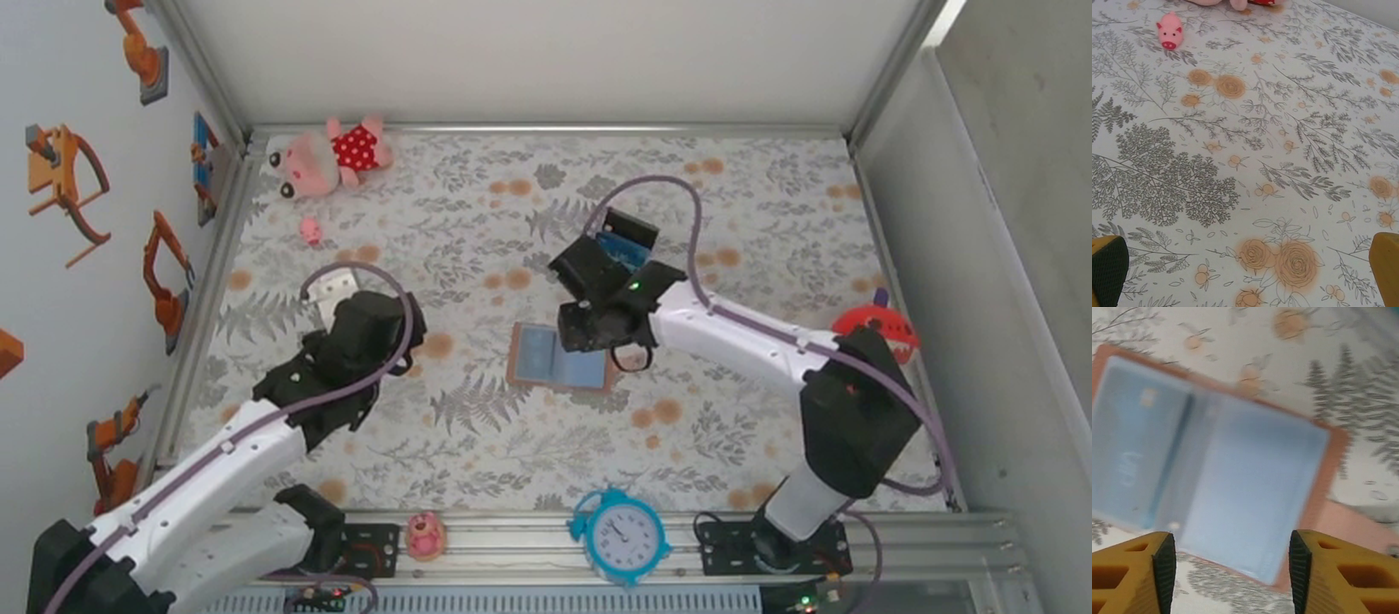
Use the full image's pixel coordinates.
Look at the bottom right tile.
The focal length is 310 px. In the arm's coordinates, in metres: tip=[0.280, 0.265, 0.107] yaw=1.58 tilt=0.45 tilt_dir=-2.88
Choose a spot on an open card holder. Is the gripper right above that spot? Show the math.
Open card holder: at (1246, 490)
Going straight down, the gripper lands at: (1250, 488)
Gap right in the picture ≈ -0.003 m
Gap up in the picture ≈ -0.001 m
Picture right, in the arm's axes = (cos(yaw), sin(yaw)) = (cos(1.58), sin(1.58)) = (-0.009, 1.000)
Picture up, in the arm's axes = (-sin(yaw), cos(yaw)) = (-1.000, -0.009)
Move = gap right * picture right + gap up * picture up = -0.003 * (-0.009, 1.000) + (-0.001) * (-1.000, -0.009) = (0.001, -0.003) m
New position = tip + move = (0.280, 0.265) + (0.001, -0.003) = (0.281, 0.262) m
Length of the move = sqrt(0.001^2 + (-0.003)^2) = 0.003 m
Lined up (within 0.02 m)? 0.003 < 0.02, so yes
